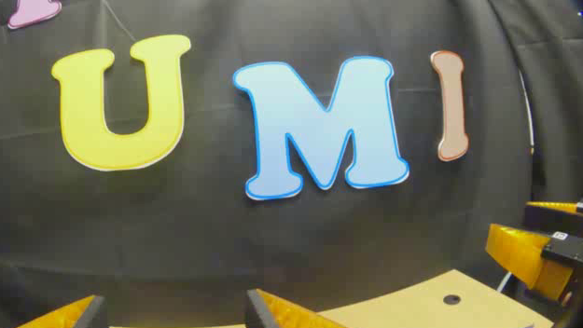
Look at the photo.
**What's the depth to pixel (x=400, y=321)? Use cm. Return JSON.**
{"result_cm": 65.4}

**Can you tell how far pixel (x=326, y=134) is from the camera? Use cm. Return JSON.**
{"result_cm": 70.6}

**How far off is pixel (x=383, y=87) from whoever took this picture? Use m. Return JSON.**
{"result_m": 0.745}

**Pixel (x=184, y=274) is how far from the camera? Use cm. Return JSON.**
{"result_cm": 63.8}

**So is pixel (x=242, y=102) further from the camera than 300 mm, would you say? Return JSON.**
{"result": true}

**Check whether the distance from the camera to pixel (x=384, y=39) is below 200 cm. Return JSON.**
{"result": true}

